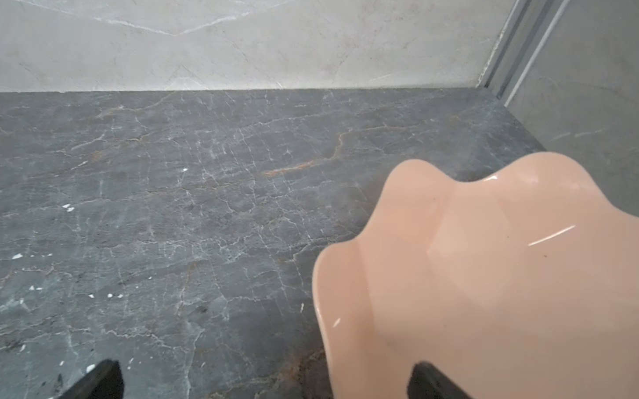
### How much further from the camera does the glossy peach wavy-edged plate at pixel (x=503, y=307) appear to be than pixel (x=158, y=336)?
A: 0.6 cm
B: 2.0 cm
C: 3.5 cm
D: 1.1 cm
C: 3.5 cm

### How far away does pixel (x=535, y=318) sit from the point where this was shot?
A: 20.8 cm
B: 31.6 cm
A: 20.8 cm

### Please tell me the depth of pixel (x=222, y=48) as seen from the camera.
A: 70.3 cm
B: 39.2 cm
B: 39.2 cm

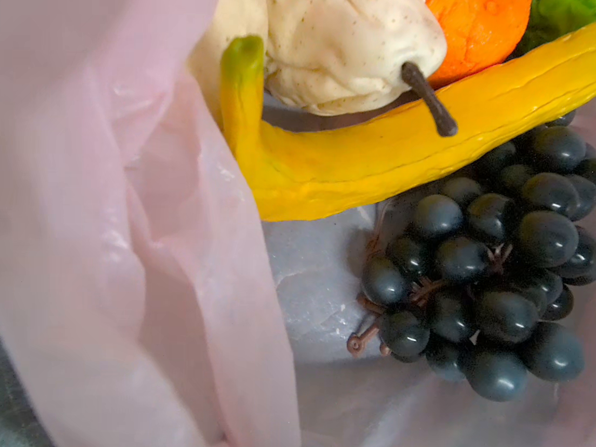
### How much further from the camera does the yellow banana at pixel (x=437, y=147) appear to be than the beige pear at pixel (x=343, y=13)?
A: 3.7 cm
B: 2.4 cm
A: 3.7 cm

### How far away does pixel (x=582, y=273) sit from the point where this was shot?
A: 16.3 cm
B: 2.0 cm
C: 8.2 cm
D: 4.1 cm
A: 16.3 cm

### Please tell me the depth of pixel (x=313, y=333) as seen from the camera.
A: 9.1 cm
B: 15.7 cm
B: 15.7 cm

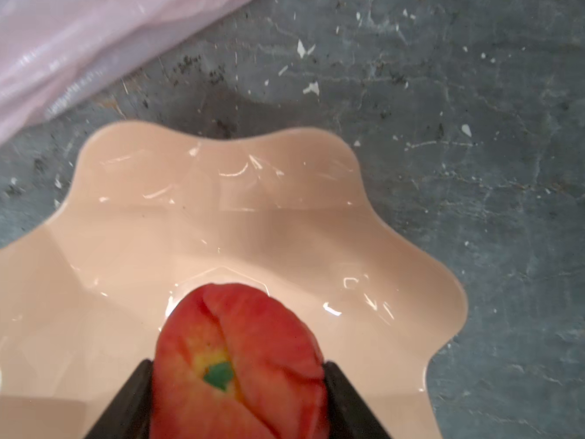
### How much further from the camera does pixel (x=398, y=109) appear to be than the squashed red plastic fruit at pixel (x=233, y=330)?
A: 7.8 cm
B: 12.7 cm
B: 12.7 cm

### How far away does pixel (x=210, y=161) sit from the point where this was shot?
A: 8.8 cm
B: 14.3 cm
B: 14.3 cm

### Please tell me the depth of the peach wavy-edged plate at pixel (x=68, y=284) as seen from the camera.
A: 14.7 cm
B: 31.7 cm
C: 68.3 cm
D: 6.8 cm
A: 14.7 cm

